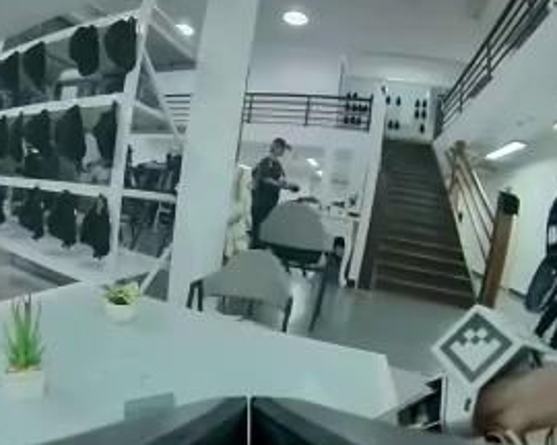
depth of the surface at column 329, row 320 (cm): 232
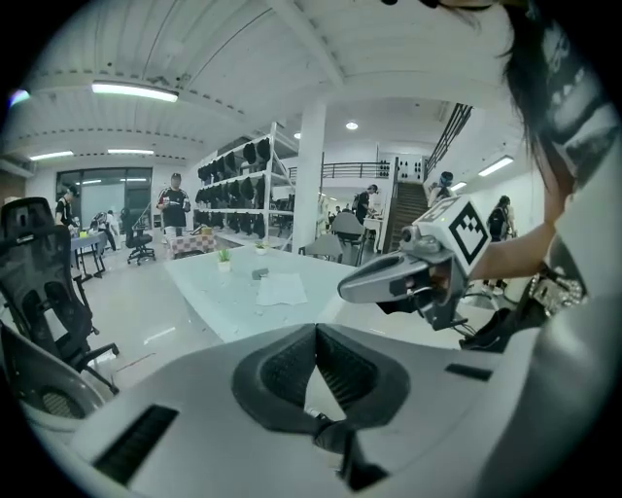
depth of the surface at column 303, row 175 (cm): 176
